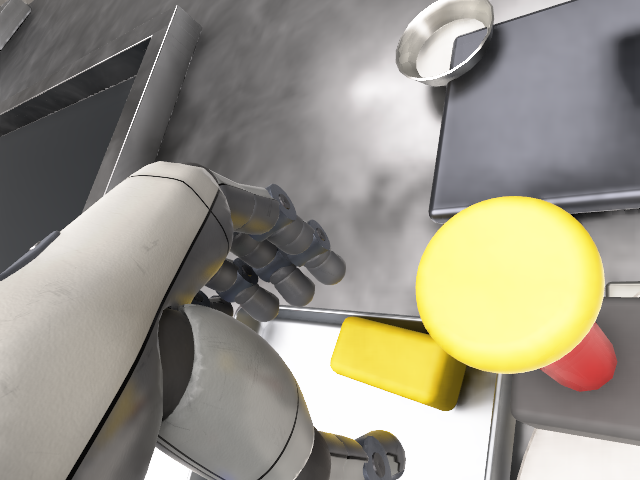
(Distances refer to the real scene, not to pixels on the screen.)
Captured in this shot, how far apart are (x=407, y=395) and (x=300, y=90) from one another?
10.21 inches

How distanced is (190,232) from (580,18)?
0.771 ft

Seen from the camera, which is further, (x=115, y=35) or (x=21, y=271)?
(x=115, y=35)

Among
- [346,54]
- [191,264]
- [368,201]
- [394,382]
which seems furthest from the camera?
[346,54]

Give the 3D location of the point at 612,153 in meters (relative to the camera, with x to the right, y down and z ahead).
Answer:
(0.124, -0.037, 0.216)

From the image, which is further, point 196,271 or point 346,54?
point 346,54

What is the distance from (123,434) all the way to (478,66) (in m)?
0.26

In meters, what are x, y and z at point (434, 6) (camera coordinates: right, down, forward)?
(0.069, -0.140, 0.305)

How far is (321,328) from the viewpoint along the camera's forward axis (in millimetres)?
284

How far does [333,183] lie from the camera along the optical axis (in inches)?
12.91

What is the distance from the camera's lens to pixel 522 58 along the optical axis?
26.3cm

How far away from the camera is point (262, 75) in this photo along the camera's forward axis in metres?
0.43

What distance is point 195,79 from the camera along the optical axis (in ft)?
1.65

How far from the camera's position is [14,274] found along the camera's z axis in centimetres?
9.0

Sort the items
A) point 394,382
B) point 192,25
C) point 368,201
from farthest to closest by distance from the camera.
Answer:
point 192,25, point 368,201, point 394,382

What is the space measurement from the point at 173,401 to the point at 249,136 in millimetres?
334

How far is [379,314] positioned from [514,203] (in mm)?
161

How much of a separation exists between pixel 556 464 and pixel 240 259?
13.8cm

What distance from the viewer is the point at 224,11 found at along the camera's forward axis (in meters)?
0.53

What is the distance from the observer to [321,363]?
27.4 cm

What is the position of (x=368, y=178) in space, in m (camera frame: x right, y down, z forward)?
(0.030, -0.038, 0.311)

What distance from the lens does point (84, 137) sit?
1.963 ft

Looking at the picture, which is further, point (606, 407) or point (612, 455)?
point (612, 455)
